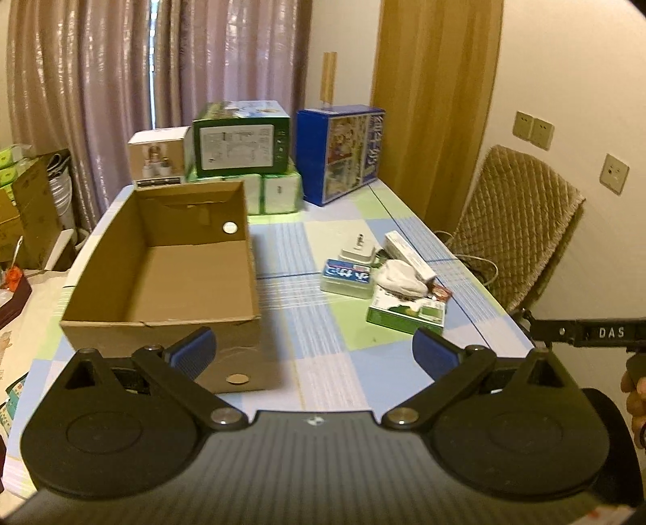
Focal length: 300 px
To get the cardboard box at (339, 139) to the white cloth at (395, 276), which way does it have to go in the frame: down or up?
a. down b. up
a. down
Is the width of the white cloth at (395, 276) smaller than 5cm?
a. No b. Yes
a. No
Tell me whether the cardboard box at (339, 139) has to head closer to the camera or farther from the camera to reach the white cloth at (395, 276).
a. farther b. closer
b. closer
